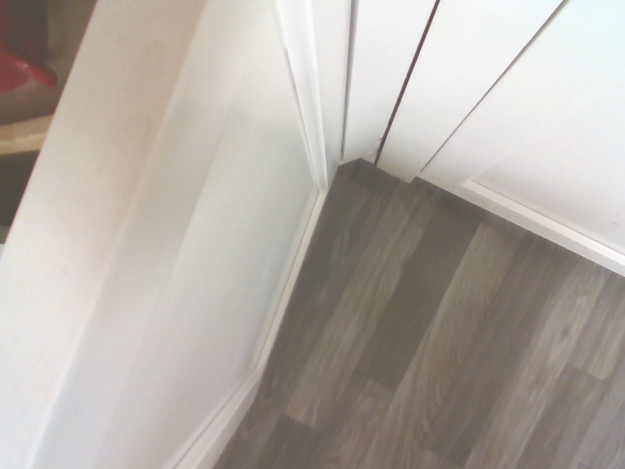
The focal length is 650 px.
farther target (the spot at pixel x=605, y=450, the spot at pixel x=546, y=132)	the spot at pixel x=605, y=450
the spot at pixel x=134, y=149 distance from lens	0.120 m
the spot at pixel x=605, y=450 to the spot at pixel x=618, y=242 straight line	0.336 m
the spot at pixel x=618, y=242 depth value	0.704 m
